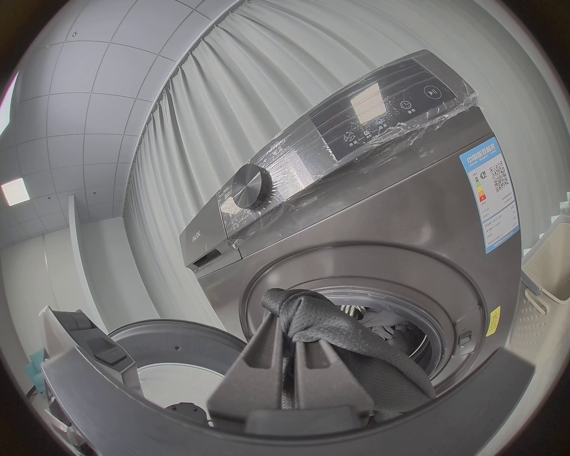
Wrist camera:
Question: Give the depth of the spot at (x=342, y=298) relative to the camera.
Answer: About 7.3 inches.

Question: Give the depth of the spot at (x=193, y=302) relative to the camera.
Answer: About 54.8 inches.

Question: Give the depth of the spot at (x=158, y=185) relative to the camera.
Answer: About 53.4 inches.

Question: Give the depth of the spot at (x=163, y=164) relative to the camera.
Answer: About 49.5 inches.

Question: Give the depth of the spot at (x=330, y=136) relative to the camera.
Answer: About 5.7 inches.

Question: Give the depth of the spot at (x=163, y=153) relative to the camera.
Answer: About 48.7 inches.

